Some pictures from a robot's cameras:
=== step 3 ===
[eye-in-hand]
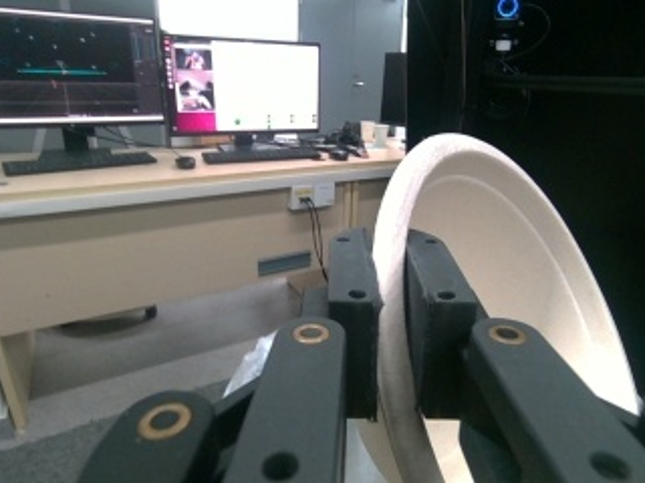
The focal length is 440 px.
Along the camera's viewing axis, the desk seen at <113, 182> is 1.3 meters out.
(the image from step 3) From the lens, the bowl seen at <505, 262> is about 0.2 meters away.
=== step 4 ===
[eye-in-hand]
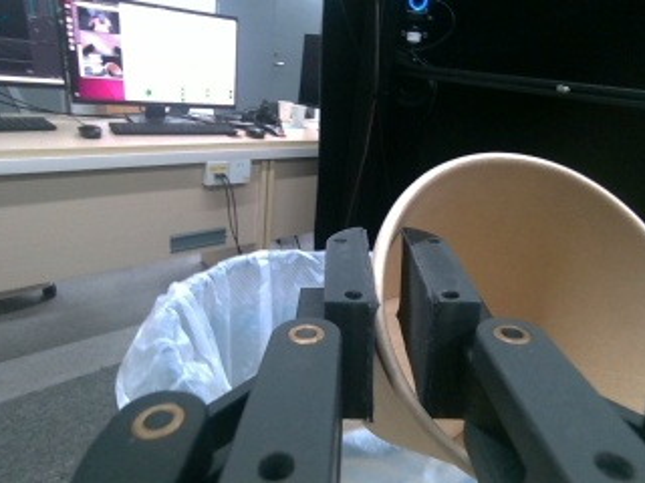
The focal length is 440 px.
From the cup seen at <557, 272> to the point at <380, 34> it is 1.4 meters.
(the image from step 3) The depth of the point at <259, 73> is 1.7 meters.
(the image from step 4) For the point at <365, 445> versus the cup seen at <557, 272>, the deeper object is the point at <365, 445>.
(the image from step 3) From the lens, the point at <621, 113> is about 1.1 meters away.
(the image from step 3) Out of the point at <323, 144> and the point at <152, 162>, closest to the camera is the point at <152, 162>.
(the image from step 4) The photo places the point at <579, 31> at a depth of 1.0 meters.
